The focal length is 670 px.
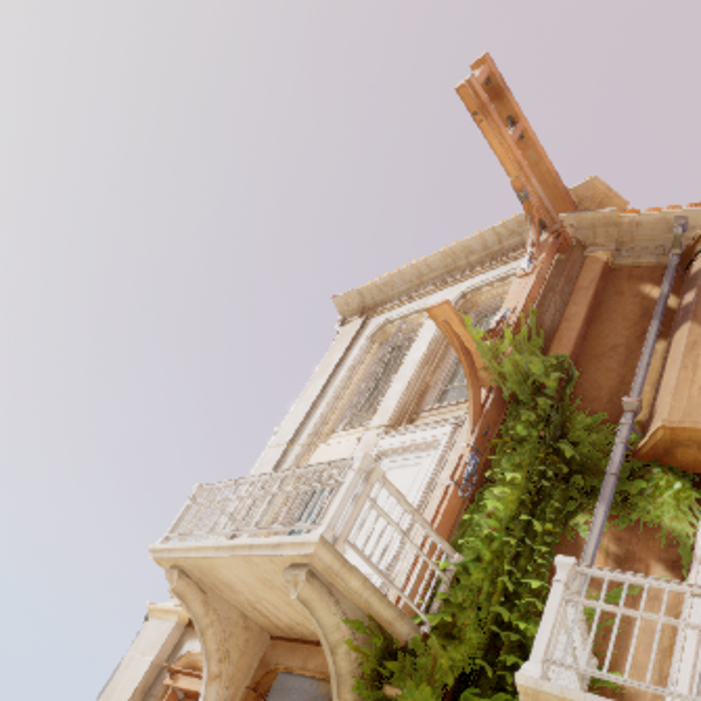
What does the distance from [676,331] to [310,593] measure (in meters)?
6.30

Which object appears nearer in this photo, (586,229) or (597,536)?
(597,536)

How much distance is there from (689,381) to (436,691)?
190 inches

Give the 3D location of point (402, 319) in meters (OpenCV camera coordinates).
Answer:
(1.07, -0.53, 14.43)

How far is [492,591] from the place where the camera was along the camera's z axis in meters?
7.28

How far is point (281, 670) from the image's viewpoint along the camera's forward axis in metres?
8.22

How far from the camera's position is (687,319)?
9302 millimetres

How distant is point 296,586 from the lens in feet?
20.9

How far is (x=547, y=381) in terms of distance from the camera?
9369mm

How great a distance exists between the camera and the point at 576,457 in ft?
27.7

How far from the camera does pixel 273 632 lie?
339 inches

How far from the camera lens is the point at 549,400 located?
9063 millimetres

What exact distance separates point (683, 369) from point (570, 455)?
1.68 metres

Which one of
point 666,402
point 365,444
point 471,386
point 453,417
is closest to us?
point 666,402

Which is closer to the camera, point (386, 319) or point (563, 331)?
point (563, 331)

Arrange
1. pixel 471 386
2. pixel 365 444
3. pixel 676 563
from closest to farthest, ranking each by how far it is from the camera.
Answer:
1. pixel 676 563
2. pixel 471 386
3. pixel 365 444

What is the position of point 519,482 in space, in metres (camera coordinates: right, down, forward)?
(2.07, 1.67, 8.18)

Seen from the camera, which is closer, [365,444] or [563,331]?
[563,331]

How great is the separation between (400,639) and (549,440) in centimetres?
341

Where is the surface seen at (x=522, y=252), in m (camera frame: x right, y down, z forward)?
(3.06, -1.64, 12.76)

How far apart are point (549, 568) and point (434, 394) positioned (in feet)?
15.3

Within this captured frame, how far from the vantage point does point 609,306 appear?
10707 millimetres

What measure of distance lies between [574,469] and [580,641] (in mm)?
2725
